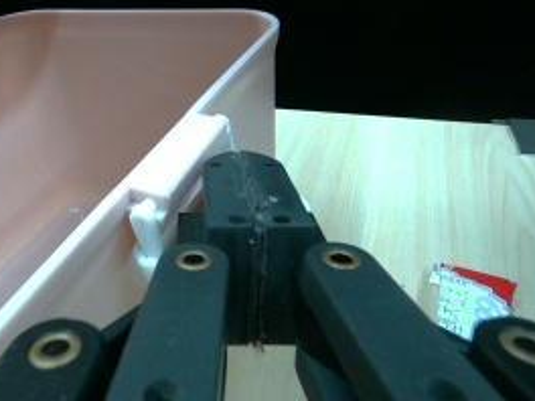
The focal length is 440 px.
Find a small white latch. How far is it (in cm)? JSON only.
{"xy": [167, 173], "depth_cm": 8.2}
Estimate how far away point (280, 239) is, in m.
0.075
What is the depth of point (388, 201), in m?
0.267
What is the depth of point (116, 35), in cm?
22.6
